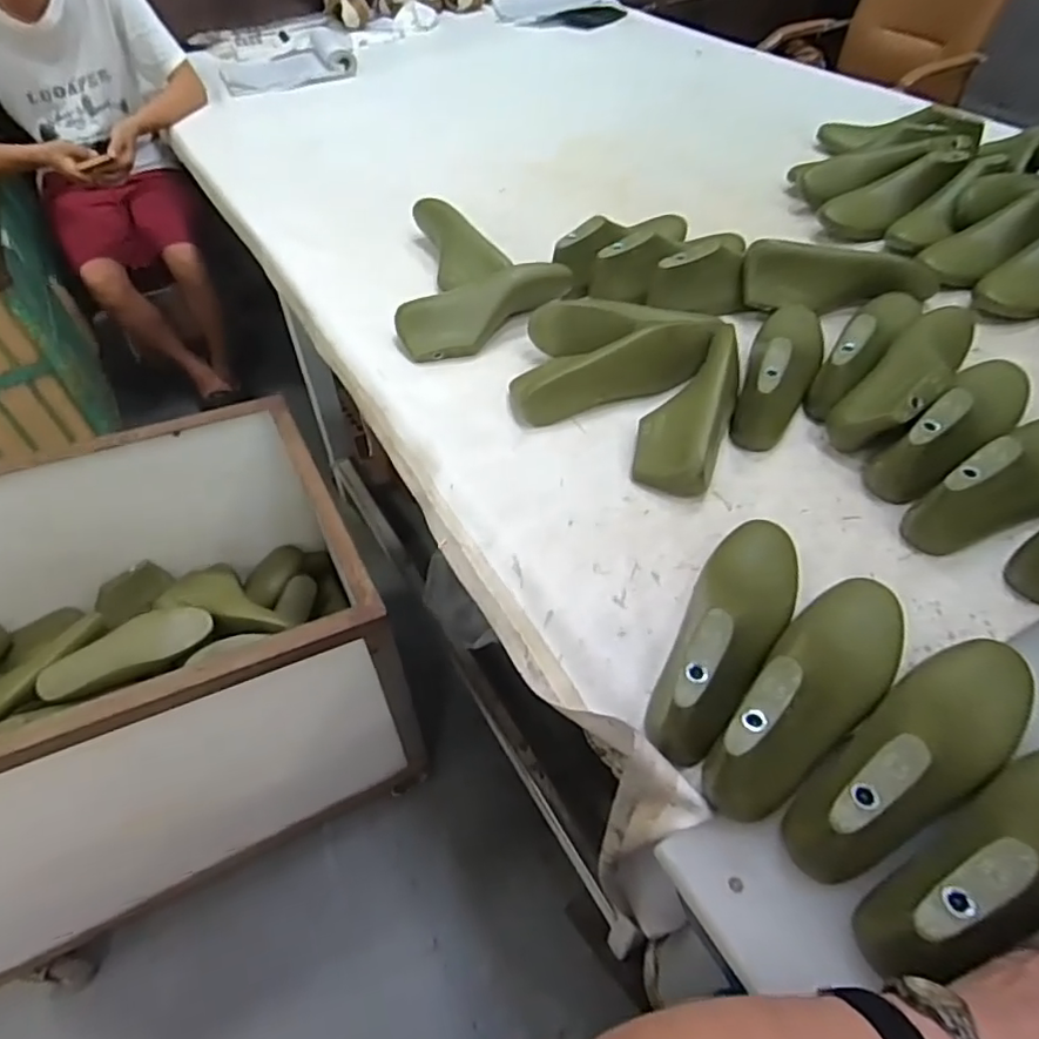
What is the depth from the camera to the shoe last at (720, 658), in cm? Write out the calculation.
Edges: (785, 531), (654, 747)
Actual size parallel to the image plane ≈ 21.6 cm
Apparent size = √((785 − 654)² + (747 − 531)²) = 253 px
Focal length ≈ 680 px
Depth = focal length × actual size ÷ apparent size = 680 × 21.6 ÷ 253 = 58.1 cm
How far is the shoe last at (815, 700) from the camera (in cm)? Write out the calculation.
Edges: (896, 596), (706, 799)
Actual size parallel to the image plane ≈ 22.0 cm
Apparent size = √((896 − 706)² + (799 − 596)²) = 278 px
Depth = focal length × actual size ÷ apparent size = 680 × 22.0 ÷ 278 = 53.8 cm
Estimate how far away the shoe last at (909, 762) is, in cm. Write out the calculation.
Edges: (802, 872), (1020, 654)
Actual size parallel to the image plane ≈ 22.6 cm
Apparent size = √((1020 − 802)² + (872 − 654)²) = 308 px
Depth = focal length × actual size ÷ apparent size = 680 × 22.6 ÷ 308 = 49.9 cm
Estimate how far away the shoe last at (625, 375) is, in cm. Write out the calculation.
Edges: (510, 402), (716, 334)
Actual size parallel to the image plane ≈ 26.6 cm
Apparent size = √((716 − 510)² + (402 − 334)²) = 217 px
Depth = focal length × actual size ÷ apparent size = 680 × 26.6 ÷ 217 = 83.4 cm
